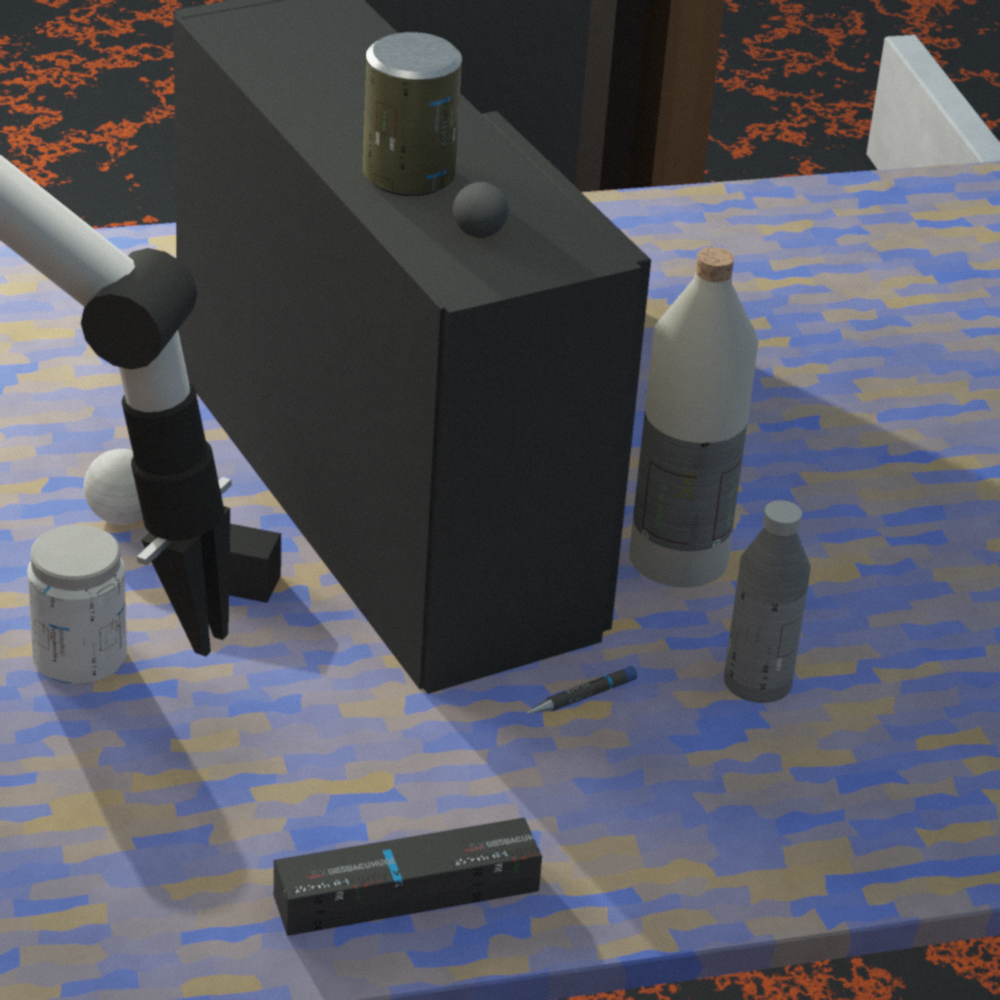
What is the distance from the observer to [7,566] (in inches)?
92.99

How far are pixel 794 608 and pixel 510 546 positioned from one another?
236mm

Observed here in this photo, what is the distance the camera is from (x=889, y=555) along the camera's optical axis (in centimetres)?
245.0

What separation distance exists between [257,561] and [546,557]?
10.08 inches

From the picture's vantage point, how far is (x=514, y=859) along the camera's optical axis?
2.054 metres

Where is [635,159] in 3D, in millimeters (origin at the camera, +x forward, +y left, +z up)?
(3765, -186, 467)

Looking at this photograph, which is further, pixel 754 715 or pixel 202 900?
pixel 754 715

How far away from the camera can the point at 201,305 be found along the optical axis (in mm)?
2516

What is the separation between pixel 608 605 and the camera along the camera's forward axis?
2318mm

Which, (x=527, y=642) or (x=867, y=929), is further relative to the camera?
(x=527, y=642)

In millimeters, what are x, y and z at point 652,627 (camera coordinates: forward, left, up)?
(2347, -130, -109)

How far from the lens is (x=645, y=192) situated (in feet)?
9.660

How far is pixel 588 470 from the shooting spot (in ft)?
7.227

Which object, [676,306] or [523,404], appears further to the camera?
[676,306]

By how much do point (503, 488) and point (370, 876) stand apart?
334 mm

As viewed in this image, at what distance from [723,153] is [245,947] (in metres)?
2.967

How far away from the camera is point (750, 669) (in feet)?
7.406
